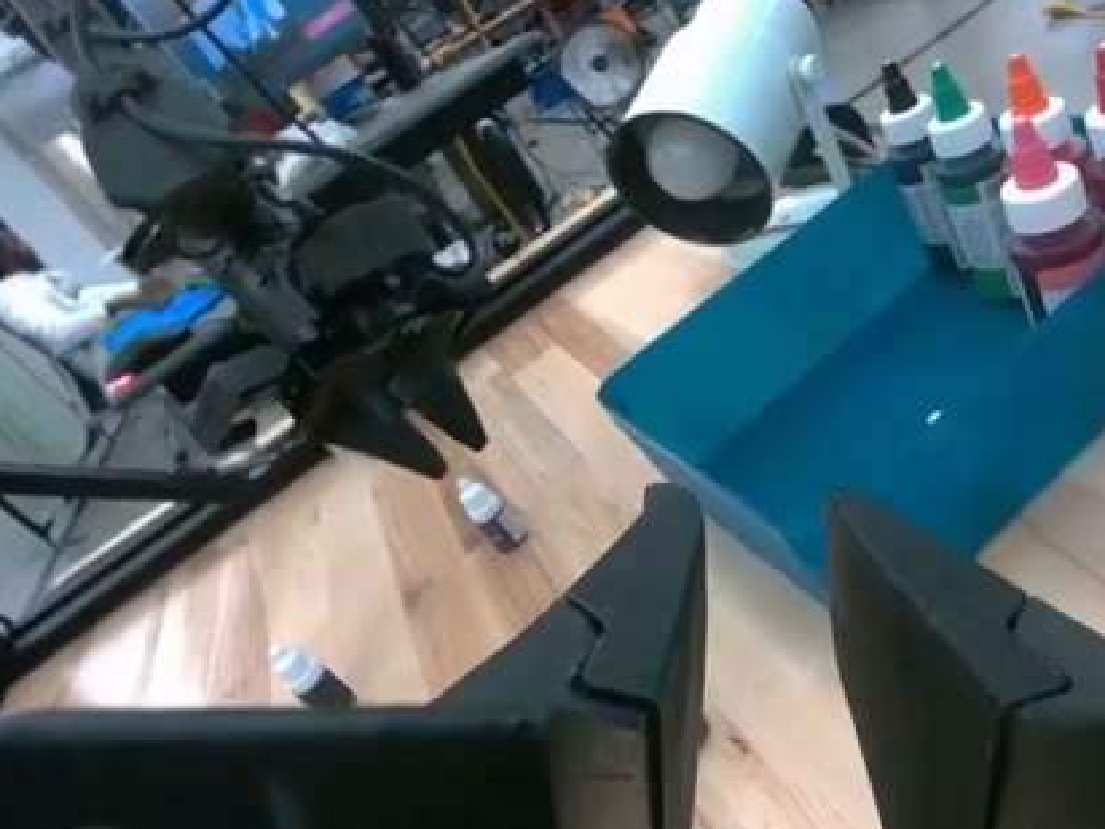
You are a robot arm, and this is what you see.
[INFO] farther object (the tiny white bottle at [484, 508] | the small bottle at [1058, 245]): The tiny white bottle
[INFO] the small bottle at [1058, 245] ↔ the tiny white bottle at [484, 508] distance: 31.0cm
